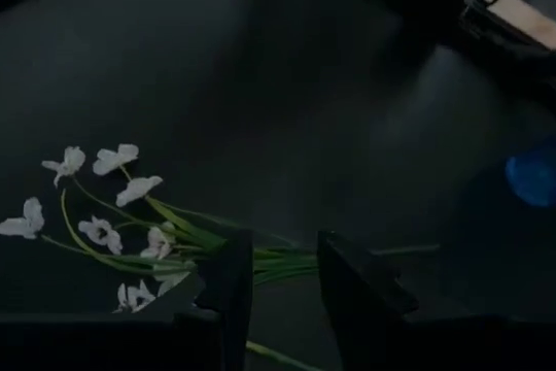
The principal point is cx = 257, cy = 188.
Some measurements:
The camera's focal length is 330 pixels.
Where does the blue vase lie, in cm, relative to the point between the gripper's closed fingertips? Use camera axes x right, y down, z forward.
(28.3, -3.7, 22.6)
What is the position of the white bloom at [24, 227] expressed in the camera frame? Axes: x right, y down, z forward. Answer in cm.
(-17.8, 3.0, 25.4)
